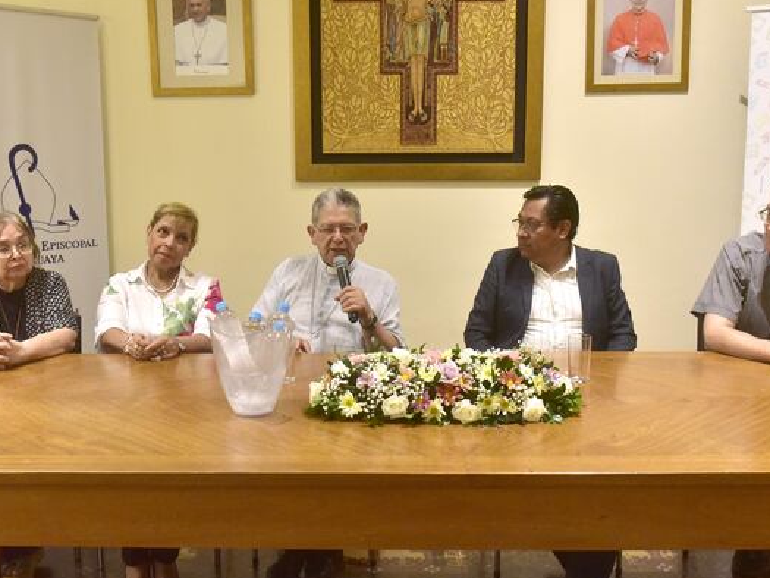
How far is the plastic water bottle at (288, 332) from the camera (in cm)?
175.1
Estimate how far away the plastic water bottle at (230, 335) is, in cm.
166.3
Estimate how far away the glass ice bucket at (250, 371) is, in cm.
166.6
